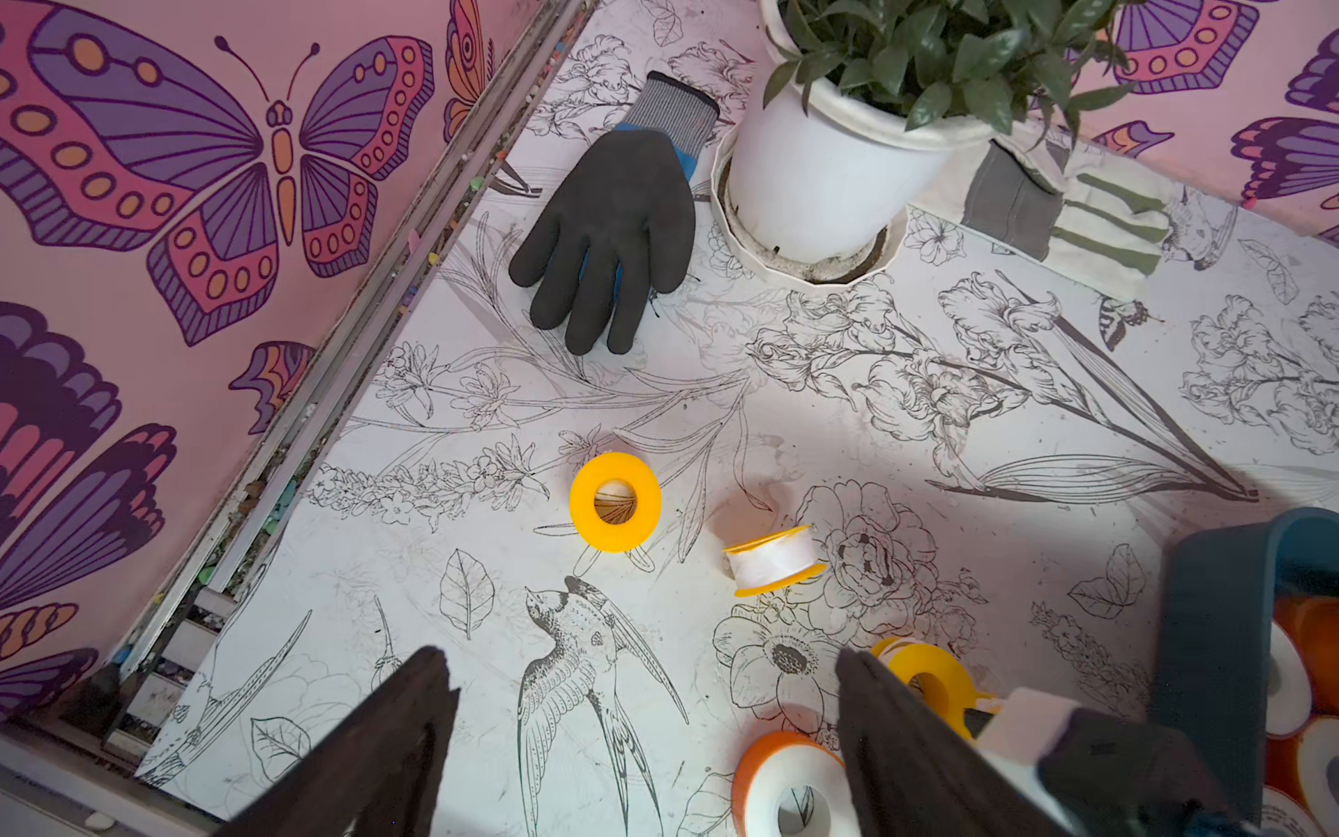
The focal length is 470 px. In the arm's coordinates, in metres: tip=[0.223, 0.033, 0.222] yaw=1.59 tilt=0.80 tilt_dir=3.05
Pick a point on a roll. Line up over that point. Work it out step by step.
Roll: at (774, 562)
Spot straight below the gripper: (611, 611)
Gap right in the picture: about 0.091 m
Gap up in the picture: about 0.026 m
Picture right, in the arm's axes = (cos(yaw), sin(yaw)) = (cos(1.59), sin(1.59)) = (-0.019, 1.000)
Picture up, in the arm's axes = (-sin(yaw), cos(yaw)) = (-1.000, -0.019)
Move = gap right * picture right + gap up * picture up = 0.091 * (-0.019, 1.000) + 0.026 * (-1.000, -0.019) = (-0.028, 0.091) m
New position = tip + move = (0.223, 0.033) + (-0.028, 0.091) = (0.195, 0.124) m
Length of the move = sqrt((-0.028)^2 + 0.091^2) = 0.095 m
Lined up before moving (within 0.02 m)? 0.095 >= 0.02, so no
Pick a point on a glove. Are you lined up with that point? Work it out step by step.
Glove: at (607, 245)
Spot straight below the gripper: (611, 611)
Gap right in the picture: about -0.009 m
Gap up in the picture: about 0.237 m
Picture right, in the arm's axes = (cos(yaw), sin(yaw)) = (cos(1.59), sin(1.59)) = (-0.019, 1.000)
Picture up, in the arm's axes = (-sin(yaw), cos(yaw)) = (-1.000, -0.019)
Move = gap right * picture right + gap up * picture up = -0.009 * (-0.019, 1.000) + 0.237 * (-1.000, -0.019) = (-0.237, -0.014) m
New position = tip + move = (0.223, 0.033) + (-0.237, -0.014) = (-0.014, 0.019) m
Length of the move = sqrt((-0.237)^2 + (-0.014)^2) = 0.237 m
Lined up (within 0.02 m)? 0.237 >= 0.02, so no
